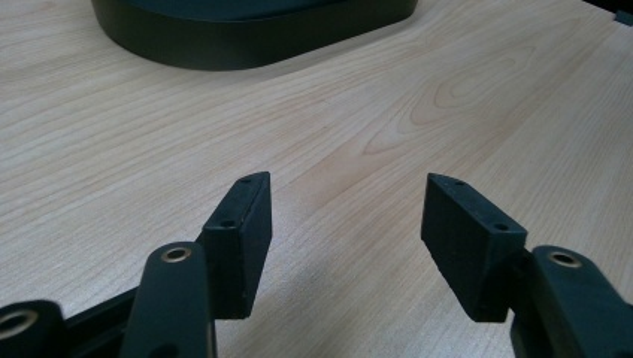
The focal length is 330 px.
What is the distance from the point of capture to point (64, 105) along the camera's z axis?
0.163 m

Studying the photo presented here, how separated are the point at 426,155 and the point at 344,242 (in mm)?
77

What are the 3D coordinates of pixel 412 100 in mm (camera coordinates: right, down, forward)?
(64, -52, 215)

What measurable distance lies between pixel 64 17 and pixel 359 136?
20.7 cm

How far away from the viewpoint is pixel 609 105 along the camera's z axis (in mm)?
254

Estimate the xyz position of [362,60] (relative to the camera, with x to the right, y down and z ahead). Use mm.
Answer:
(33, -87, 237)

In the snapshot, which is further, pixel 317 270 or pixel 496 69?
pixel 496 69

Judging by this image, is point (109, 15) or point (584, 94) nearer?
point (109, 15)

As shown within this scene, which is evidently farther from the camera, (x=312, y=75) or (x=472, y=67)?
(x=472, y=67)

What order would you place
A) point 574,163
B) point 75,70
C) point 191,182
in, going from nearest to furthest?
1. point 191,182
2. point 75,70
3. point 574,163

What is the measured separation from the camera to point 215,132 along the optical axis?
0.168 m

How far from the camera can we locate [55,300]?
0.352 ft

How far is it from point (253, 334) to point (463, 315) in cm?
8.1

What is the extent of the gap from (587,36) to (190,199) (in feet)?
1.418

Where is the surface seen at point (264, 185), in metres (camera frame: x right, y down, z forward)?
(-0.014, 0.002, 0.090)

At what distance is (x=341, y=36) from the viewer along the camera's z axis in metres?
0.246

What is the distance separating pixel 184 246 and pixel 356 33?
23.6 centimetres

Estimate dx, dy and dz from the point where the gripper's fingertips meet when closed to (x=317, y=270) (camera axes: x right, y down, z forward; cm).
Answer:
(-0.9, 2.9, 1.6)

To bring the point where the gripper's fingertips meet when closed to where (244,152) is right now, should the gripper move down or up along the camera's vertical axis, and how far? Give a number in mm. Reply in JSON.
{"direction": "up", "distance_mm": 21}

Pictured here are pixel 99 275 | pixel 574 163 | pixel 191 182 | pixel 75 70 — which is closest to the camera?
pixel 99 275

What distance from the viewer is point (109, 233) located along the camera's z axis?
0.125 m

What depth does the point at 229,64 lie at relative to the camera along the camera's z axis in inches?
7.84

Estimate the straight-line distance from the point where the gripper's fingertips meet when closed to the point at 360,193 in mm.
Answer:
45

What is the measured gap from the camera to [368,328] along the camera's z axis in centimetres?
11.8

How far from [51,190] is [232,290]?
0.362 feet

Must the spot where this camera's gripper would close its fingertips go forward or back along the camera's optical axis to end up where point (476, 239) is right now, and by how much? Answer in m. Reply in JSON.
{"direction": "back", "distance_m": 0.041}

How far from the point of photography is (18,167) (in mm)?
136
